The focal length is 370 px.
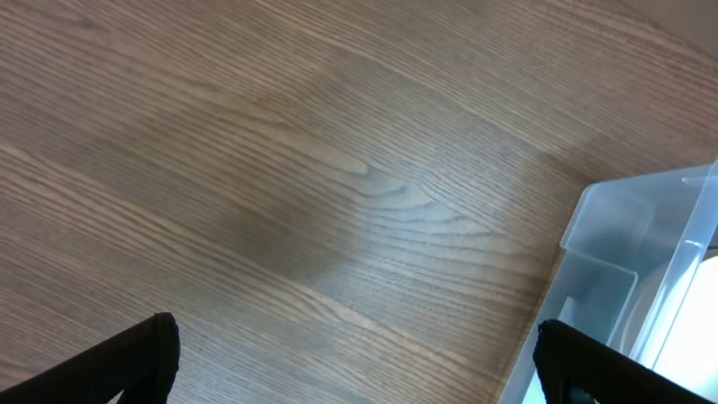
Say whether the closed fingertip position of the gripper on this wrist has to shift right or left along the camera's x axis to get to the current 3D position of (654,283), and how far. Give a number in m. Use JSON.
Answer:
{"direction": "right", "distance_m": 0.185}

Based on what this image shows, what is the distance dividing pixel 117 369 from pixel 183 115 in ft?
0.94

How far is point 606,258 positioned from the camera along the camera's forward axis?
352mm

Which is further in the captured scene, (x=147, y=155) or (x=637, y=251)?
(x=637, y=251)

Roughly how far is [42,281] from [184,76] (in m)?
0.21

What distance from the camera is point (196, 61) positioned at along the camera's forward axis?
0.32 m

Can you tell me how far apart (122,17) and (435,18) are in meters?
0.27

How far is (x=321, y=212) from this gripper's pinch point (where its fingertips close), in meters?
0.24

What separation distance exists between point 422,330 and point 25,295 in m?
0.35

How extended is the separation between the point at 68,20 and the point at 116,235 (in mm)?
185

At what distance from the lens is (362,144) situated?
330 mm

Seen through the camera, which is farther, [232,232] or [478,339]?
[478,339]

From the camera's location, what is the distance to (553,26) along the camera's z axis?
34.3 centimetres

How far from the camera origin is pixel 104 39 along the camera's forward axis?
1.009 ft

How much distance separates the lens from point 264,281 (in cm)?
32.5

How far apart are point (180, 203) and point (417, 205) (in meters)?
0.21

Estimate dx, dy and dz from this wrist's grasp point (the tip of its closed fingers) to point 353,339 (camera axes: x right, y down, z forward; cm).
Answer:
(-0.5, 9.1, 23.8)

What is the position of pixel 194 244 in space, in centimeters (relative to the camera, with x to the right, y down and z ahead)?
(-14.6, 3.6, 31.8)

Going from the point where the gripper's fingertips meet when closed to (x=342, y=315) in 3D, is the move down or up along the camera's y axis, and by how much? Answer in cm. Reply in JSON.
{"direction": "down", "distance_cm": 6.9}

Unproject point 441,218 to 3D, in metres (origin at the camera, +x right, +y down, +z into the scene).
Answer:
(0.075, 0.014, 0.338)

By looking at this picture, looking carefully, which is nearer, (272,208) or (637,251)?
(272,208)

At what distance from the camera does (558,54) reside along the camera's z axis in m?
0.34

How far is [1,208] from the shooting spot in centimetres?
30.3

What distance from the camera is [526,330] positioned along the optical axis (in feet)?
1.14

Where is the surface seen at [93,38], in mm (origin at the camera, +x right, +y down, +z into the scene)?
(-227, -140, 307)
